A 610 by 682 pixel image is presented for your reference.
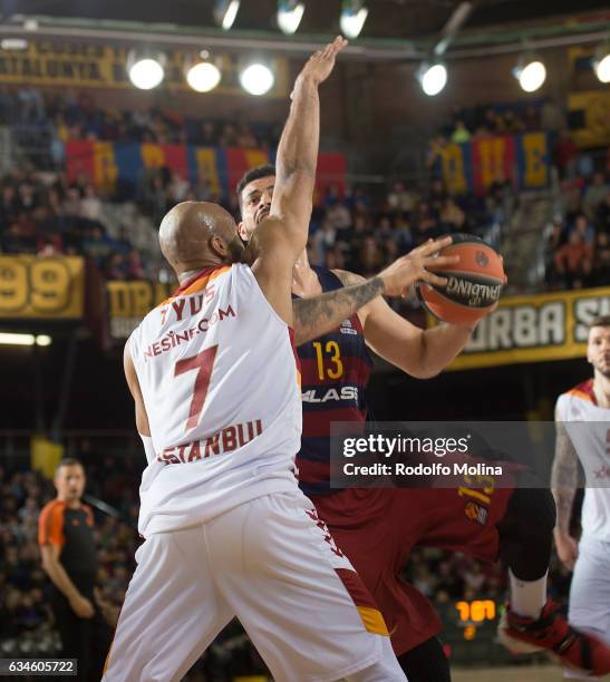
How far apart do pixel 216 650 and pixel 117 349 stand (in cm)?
667

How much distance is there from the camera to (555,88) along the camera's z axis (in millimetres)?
22766

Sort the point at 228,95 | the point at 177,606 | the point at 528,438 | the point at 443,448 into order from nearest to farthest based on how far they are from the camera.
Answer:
the point at 177,606
the point at 443,448
the point at 528,438
the point at 228,95

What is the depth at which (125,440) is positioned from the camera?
18.4 m

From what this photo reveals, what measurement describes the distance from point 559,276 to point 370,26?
20.1 feet

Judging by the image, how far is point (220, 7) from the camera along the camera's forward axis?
13164 millimetres

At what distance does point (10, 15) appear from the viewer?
1204 cm

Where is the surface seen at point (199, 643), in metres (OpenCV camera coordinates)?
(-0.35, 1.00, 3.71)

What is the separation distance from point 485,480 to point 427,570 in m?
10.1

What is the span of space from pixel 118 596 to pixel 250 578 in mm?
9026

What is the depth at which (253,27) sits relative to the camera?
19.9 meters

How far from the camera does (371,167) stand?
23.4 metres

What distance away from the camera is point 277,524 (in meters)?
3.67

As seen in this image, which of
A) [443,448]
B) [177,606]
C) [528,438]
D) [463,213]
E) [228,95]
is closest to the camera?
[177,606]

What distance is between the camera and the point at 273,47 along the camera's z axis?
12797 millimetres

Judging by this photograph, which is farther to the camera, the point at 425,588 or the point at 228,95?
the point at 228,95

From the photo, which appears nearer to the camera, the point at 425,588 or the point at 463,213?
the point at 425,588

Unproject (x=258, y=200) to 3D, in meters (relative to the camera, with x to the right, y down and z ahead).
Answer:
(-0.22, -0.67, 5.39)

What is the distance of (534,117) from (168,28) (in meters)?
11.7

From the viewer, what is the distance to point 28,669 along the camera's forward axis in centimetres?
656

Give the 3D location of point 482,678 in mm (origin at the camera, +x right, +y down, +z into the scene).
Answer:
(1488, 2832, 9469)

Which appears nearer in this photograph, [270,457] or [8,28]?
[270,457]

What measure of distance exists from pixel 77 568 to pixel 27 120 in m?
13.3
